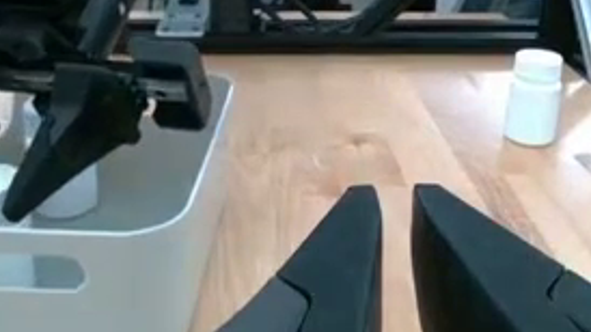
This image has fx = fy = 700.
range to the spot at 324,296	7 centimeters
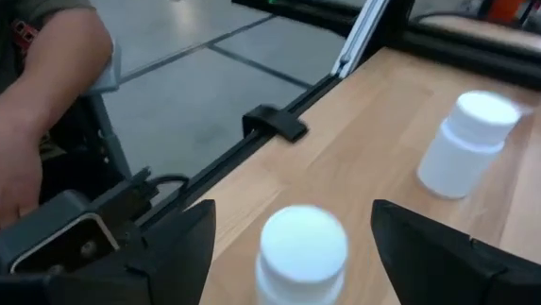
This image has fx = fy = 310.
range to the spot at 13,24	50 centimeters
